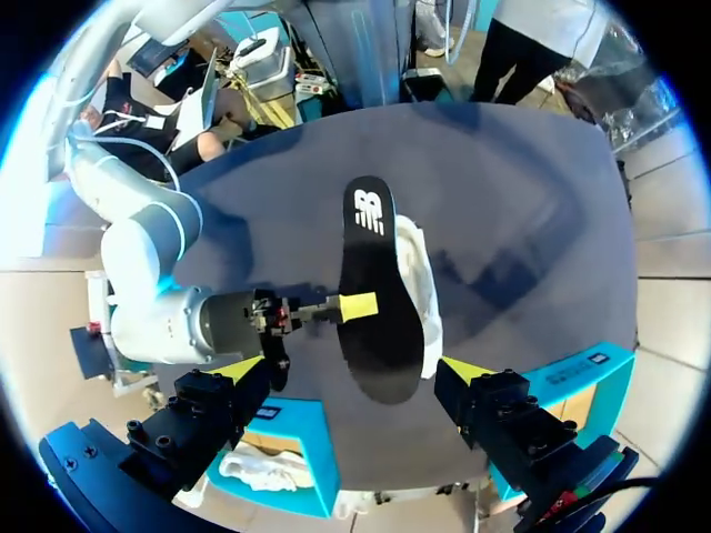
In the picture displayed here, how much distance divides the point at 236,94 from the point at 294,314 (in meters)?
1.298

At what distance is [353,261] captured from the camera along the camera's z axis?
24.6 cm

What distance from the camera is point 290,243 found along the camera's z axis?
47.6 cm

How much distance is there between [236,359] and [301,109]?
108.2 centimetres

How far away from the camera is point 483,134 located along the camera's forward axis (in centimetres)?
40.4

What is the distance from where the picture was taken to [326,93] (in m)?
0.903

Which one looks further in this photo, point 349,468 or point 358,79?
point 358,79

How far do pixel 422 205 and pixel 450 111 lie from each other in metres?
0.259

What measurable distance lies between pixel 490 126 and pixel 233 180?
638mm

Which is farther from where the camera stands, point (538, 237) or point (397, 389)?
point (538, 237)

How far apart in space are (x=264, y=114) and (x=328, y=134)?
1.355m

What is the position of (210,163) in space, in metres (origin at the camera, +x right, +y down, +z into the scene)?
(-0.403, -0.305, 0.524)

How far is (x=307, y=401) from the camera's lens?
462mm

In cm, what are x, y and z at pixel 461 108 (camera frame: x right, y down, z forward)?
(25.5, -38.5, 41.1)

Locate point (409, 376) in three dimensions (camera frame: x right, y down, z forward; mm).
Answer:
(59, 110, 225)

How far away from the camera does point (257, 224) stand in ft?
1.611

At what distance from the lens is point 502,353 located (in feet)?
1.305

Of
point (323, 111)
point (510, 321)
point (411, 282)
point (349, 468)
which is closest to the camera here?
point (411, 282)

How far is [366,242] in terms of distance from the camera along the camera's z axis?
0.816 feet

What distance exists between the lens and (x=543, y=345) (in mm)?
378

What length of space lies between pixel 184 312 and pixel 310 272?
11.18 inches

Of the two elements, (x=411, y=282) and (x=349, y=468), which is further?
(x=349, y=468)

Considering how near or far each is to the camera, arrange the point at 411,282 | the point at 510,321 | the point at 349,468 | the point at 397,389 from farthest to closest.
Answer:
the point at 349,468 → the point at 510,321 → the point at 411,282 → the point at 397,389
